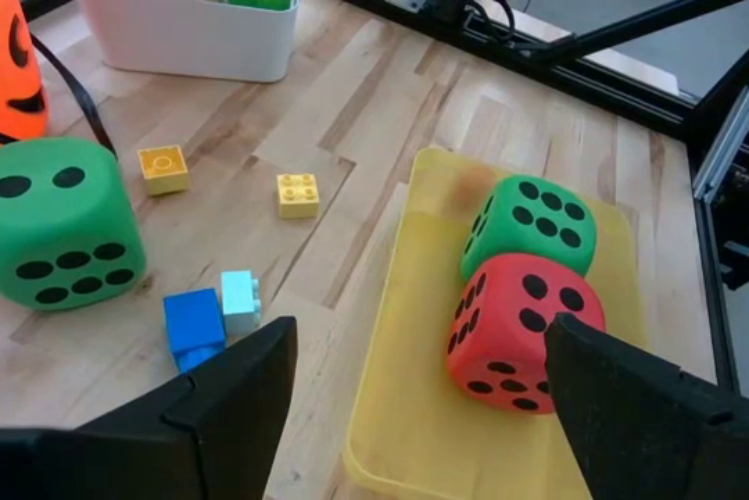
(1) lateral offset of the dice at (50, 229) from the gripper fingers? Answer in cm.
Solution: Close to 18.7 cm left.
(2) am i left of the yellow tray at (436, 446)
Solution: Yes
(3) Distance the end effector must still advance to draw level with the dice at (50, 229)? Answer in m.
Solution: Around 0.133 m to go.
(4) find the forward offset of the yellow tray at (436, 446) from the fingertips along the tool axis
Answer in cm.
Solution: 14.0 cm forward.
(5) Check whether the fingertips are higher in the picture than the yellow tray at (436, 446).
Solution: Yes.
